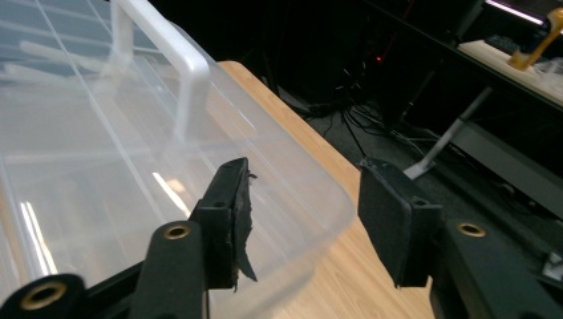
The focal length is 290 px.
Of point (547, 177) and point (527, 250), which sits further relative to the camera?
point (527, 250)

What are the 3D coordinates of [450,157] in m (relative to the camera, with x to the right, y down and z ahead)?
(1.112, -0.012, 1.882)

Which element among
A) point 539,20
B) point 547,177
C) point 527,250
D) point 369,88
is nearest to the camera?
point 539,20

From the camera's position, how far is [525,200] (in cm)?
166.8

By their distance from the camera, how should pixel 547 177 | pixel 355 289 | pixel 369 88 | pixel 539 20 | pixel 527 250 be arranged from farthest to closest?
1. pixel 369 88
2. pixel 527 250
3. pixel 547 177
4. pixel 539 20
5. pixel 355 289

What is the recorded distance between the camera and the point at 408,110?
1.977 metres

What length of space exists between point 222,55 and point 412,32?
0.941 m

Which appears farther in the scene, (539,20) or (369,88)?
(369,88)

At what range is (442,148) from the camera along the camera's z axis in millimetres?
1552

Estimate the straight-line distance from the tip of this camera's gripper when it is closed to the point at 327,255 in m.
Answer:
0.297

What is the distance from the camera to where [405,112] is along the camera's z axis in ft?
5.890

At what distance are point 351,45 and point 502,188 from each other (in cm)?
125.8

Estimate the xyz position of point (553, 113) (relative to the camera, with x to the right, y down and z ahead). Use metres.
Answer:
(0.754, -0.127, 0.796)

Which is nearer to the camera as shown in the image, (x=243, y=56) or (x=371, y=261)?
(x=371, y=261)

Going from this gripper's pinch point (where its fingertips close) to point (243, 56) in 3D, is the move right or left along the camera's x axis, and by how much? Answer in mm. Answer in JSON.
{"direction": "left", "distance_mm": 217}

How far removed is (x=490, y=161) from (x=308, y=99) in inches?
40.93

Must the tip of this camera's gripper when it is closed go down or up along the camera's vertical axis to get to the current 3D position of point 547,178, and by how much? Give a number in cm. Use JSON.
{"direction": "down", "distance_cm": 8.1}

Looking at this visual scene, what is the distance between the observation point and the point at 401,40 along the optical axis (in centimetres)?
182.5

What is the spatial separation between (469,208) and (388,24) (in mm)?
1114

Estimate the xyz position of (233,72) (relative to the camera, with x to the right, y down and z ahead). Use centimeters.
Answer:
(-10.7, -19.4, 64.5)

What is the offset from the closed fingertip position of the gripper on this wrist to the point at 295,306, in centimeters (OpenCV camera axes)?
(0.7, 15.8, 21.0)

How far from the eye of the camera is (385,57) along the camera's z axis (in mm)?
1948

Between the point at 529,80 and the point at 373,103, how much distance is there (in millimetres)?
1190

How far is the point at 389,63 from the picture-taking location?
6.342 ft

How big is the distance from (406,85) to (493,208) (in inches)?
33.74

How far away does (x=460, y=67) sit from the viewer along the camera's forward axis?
3.037ft

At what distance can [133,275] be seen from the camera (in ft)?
0.196
